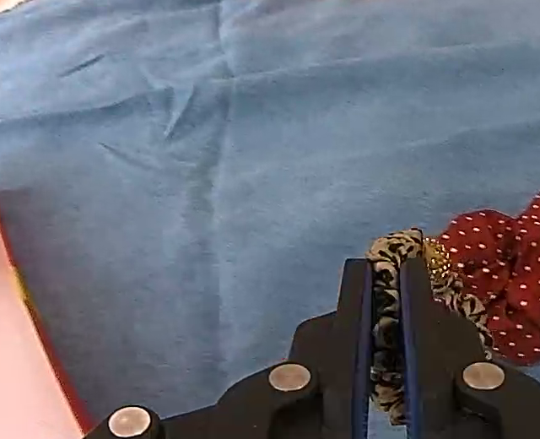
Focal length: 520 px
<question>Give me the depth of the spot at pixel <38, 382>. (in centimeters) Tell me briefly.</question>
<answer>The spot at pixel <38, 382> sits about 21.6 centimetres away.</answer>
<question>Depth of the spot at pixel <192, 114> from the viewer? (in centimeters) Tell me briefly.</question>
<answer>About 34.5 centimetres.</answer>
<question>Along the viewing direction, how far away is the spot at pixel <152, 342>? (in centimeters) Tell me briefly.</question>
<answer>The spot at pixel <152, 342> sits about 23.4 centimetres away.</answer>
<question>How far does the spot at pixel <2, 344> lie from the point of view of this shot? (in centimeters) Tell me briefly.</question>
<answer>Looks like 23.0 centimetres.</answer>
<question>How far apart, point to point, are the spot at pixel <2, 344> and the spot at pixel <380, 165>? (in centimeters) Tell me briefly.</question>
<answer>~22.7 centimetres</answer>
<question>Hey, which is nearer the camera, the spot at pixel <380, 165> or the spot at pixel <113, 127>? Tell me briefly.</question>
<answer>The spot at pixel <380, 165> is closest.</answer>
